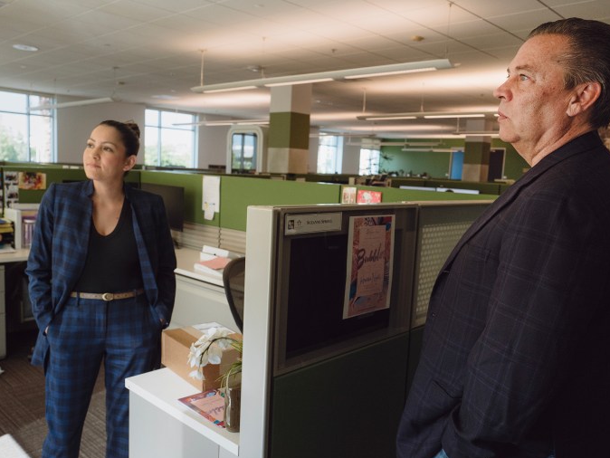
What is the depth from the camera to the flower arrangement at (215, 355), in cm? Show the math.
Edges: (215, 326), (215, 381)
Physical span across the line of sight ≈ 15.2 cm
Apparent span = 381 - 326 = 55 px
Focal length ≈ 520 px
Distance = focal length · physical span / apparent span = 520 · 15.2 / 55 = 143.7 cm
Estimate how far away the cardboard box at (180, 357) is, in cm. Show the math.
Edges: (162, 354), (240, 354)
Physical span across the line of sight ≈ 24.3 cm
Apparent span = 240 - 162 = 78 px
Distance = focal length · physical span / apparent span = 520 · 24.3 / 78 = 162.0 cm
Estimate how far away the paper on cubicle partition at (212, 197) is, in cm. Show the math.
Edges: (211, 175), (210, 220)
Physical span across the line of sight ≈ 33.1 cm
Apparent span = √((211 - 210)² + (220 - 175)²) = 45 px
Distance = focal length · physical span / apparent span = 520 · 33.1 / 45 = 382.5 cm
